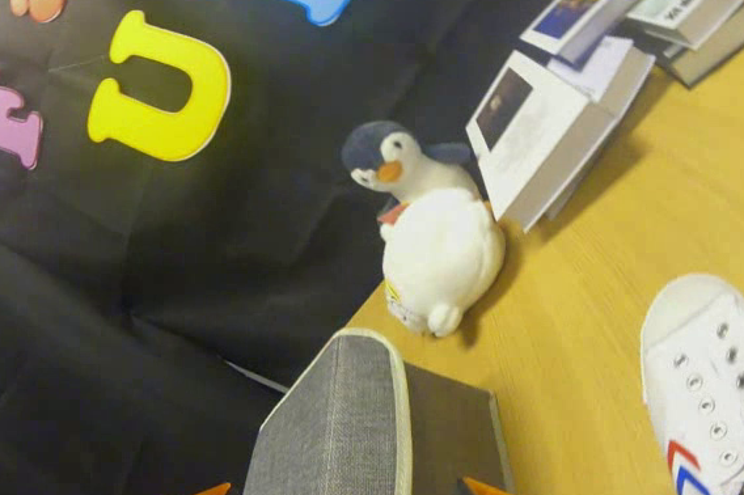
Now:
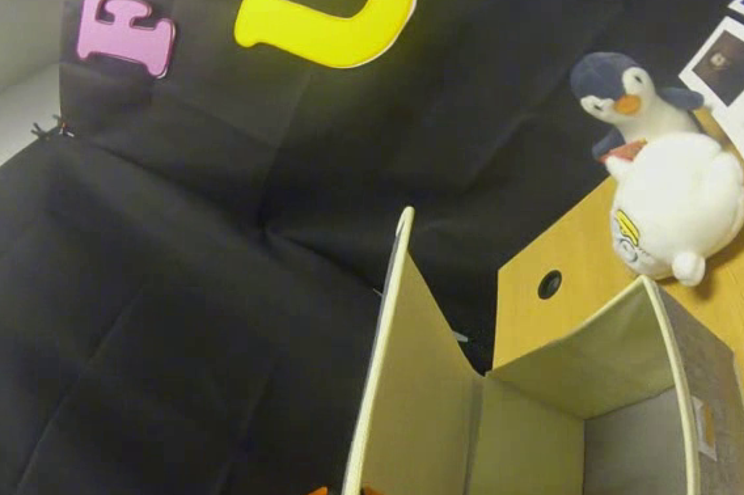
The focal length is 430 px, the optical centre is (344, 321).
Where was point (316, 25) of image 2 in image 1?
[150, 120]
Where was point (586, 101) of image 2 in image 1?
[354, 174]
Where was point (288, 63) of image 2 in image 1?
[131, 157]
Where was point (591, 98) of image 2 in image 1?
[357, 171]
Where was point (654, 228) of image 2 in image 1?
[408, 287]
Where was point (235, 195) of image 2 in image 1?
[99, 279]
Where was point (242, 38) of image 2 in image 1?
[94, 134]
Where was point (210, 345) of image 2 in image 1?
[80, 418]
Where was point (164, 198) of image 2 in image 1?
[40, 282]
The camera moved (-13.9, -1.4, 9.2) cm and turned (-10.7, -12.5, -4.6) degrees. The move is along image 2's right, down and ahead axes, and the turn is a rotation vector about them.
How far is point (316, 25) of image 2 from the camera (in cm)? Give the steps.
In image 1: (150, 120)
Lens distortion: too large to triangulate
Estimated depth ≈ 57.5 cm
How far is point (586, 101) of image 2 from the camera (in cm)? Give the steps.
In image 1: (354, 174)
Lens distortion: too large to triangulate
Estimated depth ≈ 39.0 cm
